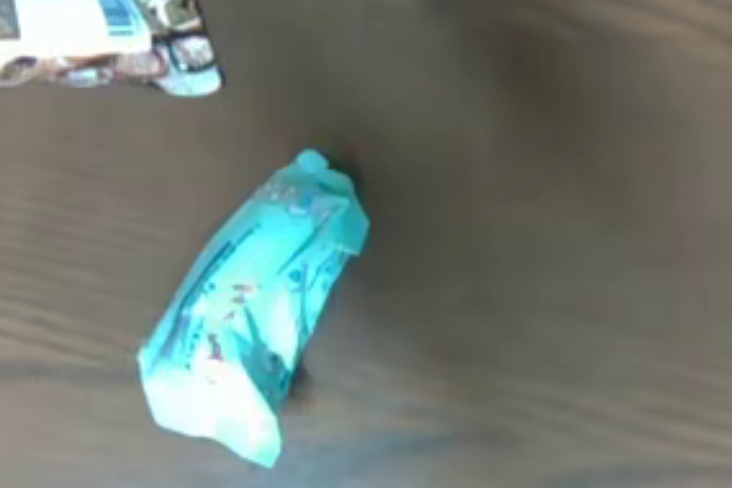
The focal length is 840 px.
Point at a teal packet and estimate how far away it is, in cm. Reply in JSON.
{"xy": [227, 342], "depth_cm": 29.0}
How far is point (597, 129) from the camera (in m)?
0.375
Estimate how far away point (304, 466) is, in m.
0.335
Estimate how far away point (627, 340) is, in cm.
35.7
